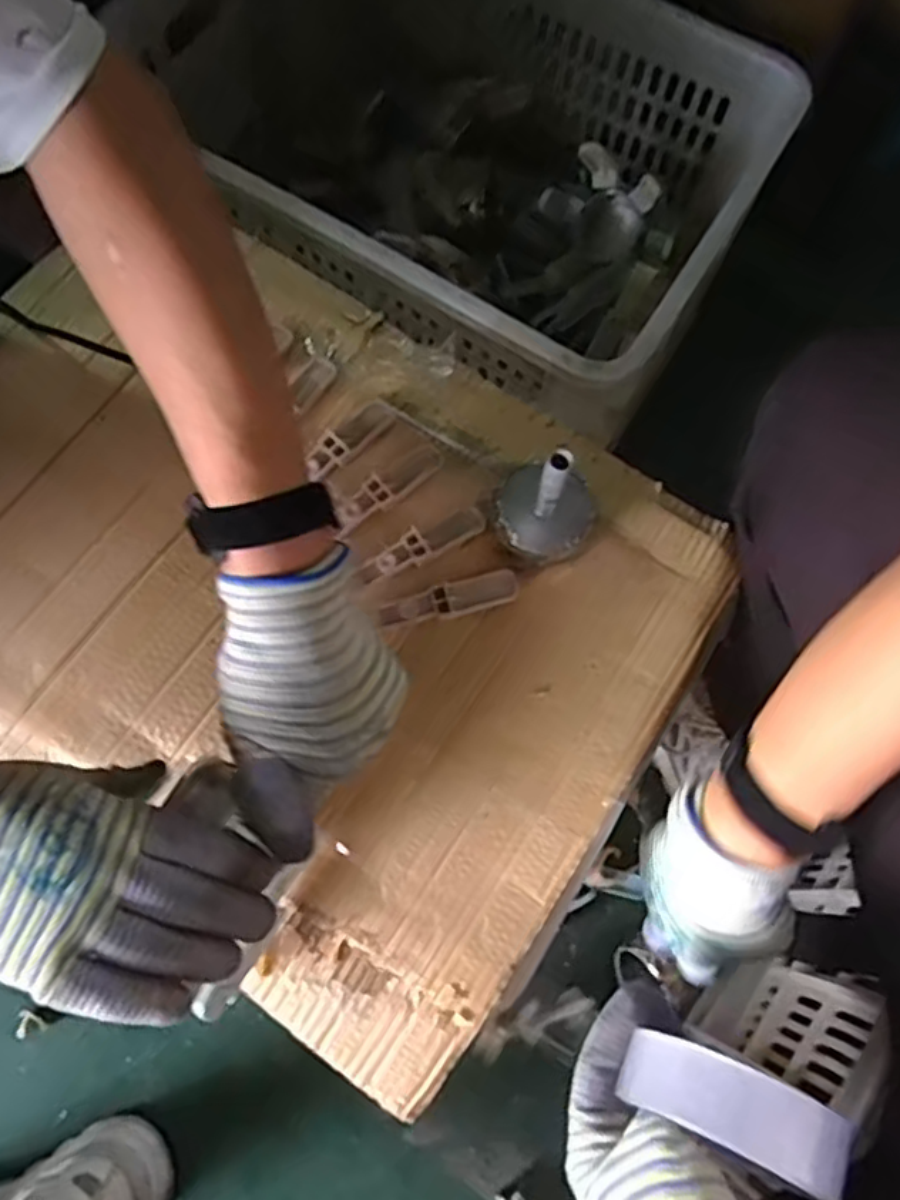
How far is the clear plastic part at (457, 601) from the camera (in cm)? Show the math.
Edge pixels: (378, 618), (519, 583)
Physical span ≈ 9.1 cm
Apparent span = √((519 - 378)² + (618 - 583)²) = 145 px
Focal length ≈ 820 px
Depth = focal length × physical span / apparent span = 820 × 9.1 / 145 = 51.5 cm
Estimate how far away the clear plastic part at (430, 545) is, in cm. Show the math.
Edge pixels: (360, 574), (482, 513)
Physical span ≈ 8.6 cm
Apparent span = √((482 - 360)² + (574 - 513)²) = 136 px
Depth = focal length × physical span / apparent span = 820 × 8.6 / 136 = 51.9 cm
